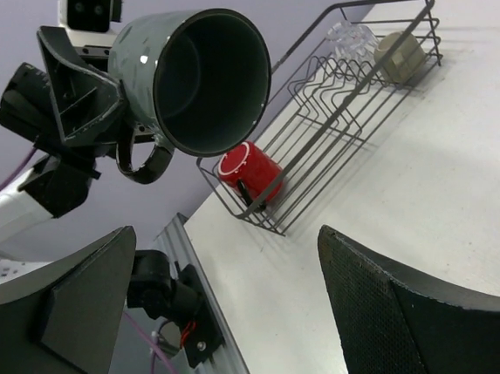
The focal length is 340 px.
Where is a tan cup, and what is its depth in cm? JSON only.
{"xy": [406, 62], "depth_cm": 49.4}
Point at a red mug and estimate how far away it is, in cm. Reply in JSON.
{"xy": [247, 169], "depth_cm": 55.7}
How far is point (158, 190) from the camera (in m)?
0.813
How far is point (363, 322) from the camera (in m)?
0.105
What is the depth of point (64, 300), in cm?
9.0
